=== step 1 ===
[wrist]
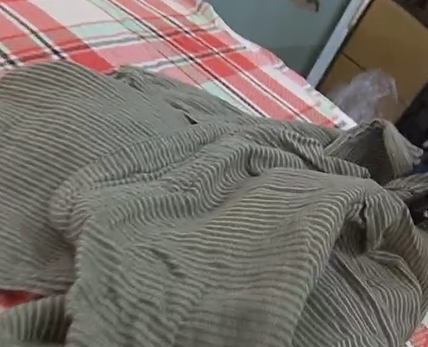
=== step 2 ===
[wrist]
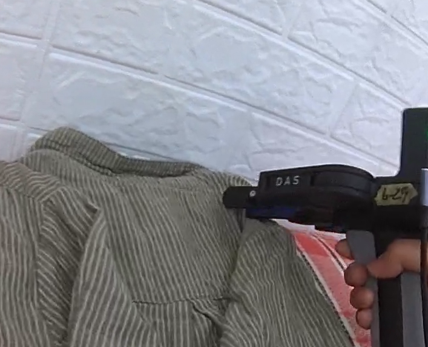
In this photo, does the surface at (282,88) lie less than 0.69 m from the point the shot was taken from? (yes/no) yes
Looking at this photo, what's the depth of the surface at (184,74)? around 0.398 m
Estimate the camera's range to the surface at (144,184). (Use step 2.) around 0.370 m
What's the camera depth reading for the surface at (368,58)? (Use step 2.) around 0.451 m
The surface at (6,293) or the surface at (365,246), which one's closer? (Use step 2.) the surface at (6,293)
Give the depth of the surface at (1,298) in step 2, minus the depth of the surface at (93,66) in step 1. -0.207 m
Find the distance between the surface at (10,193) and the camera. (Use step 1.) around 0.244 m
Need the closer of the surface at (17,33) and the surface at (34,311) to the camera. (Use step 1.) the surface at (34,311)
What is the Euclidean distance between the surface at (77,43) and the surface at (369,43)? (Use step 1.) around 1.360 m
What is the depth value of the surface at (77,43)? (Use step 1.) around 0.438 m
